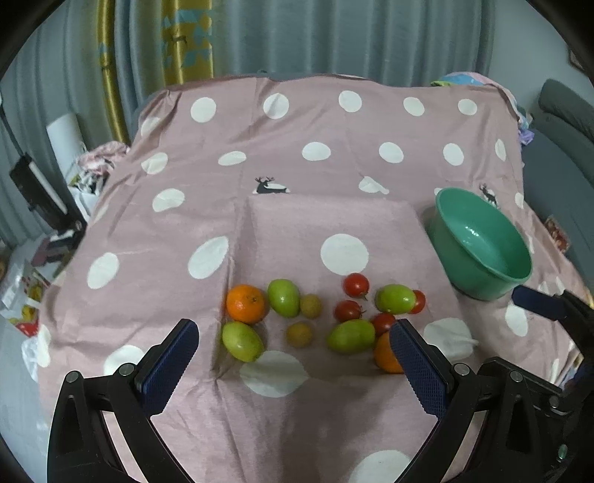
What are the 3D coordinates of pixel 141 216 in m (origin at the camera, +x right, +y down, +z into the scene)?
(-0.292, -0.072, 0.360)

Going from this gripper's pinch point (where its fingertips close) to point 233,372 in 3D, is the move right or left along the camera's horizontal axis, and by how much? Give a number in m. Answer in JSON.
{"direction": "left", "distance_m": 0.059}

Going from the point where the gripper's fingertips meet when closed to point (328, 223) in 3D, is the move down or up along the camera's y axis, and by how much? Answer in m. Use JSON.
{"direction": "up", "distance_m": 0.081}

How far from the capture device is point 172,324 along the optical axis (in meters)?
0.223

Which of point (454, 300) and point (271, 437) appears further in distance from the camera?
point (454, 300)

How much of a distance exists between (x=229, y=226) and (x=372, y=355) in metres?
0.255

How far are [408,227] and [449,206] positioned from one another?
0.359 ft

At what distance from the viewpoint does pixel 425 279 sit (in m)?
0.272

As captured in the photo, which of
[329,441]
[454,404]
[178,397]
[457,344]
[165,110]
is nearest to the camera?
[454,404]

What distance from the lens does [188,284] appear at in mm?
270

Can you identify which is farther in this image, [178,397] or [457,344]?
[457,344]

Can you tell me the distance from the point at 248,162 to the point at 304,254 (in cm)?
30.2

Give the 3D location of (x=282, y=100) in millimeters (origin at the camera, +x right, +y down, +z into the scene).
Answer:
(-32, -396, 495)

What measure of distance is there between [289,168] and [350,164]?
14.5 cm

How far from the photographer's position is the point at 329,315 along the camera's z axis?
0.261 metres

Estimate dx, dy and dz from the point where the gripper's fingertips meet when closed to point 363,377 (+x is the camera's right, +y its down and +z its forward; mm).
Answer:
(64, 80, 54)

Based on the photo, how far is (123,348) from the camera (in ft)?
0.674

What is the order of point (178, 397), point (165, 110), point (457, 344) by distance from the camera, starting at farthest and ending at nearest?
1. point (165, 110)
2. point (457, 344)
3. point (178, 397)

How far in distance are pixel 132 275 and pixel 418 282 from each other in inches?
16.08

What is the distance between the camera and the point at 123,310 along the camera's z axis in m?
0.241

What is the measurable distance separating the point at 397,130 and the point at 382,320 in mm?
542

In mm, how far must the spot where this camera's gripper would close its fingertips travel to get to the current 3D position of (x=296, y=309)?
124

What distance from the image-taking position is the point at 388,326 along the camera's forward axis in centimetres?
22.6

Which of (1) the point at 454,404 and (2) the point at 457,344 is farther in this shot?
(2) the point at 457,344

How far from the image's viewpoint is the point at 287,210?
1.160ft

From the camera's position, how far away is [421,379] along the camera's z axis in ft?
0.233

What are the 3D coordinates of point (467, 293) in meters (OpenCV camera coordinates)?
(0.248, 0.057, 0.258)
